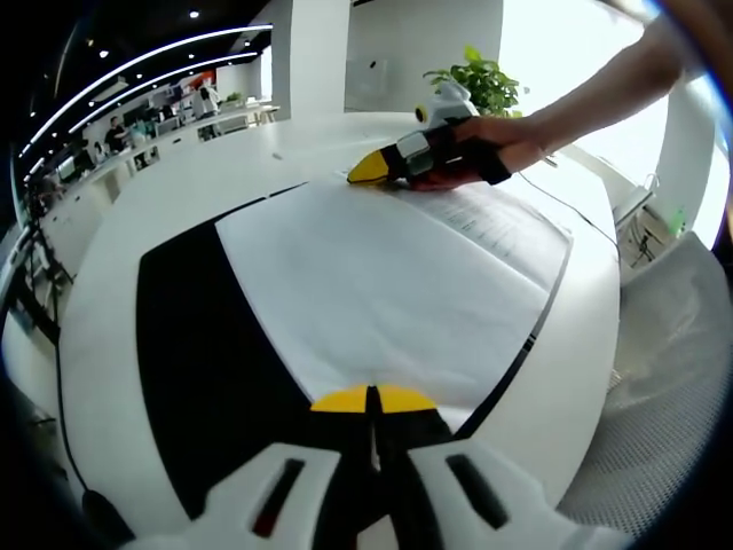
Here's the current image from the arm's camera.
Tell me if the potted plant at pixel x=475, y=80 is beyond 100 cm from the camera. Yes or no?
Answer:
no
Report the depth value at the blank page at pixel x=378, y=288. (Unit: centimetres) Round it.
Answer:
17 cm
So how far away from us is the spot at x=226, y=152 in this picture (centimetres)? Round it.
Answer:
48 cm
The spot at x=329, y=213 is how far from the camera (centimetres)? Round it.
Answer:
24 cm
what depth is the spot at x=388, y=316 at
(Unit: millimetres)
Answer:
156 mm
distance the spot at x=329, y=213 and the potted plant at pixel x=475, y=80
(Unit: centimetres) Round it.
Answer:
82 cm
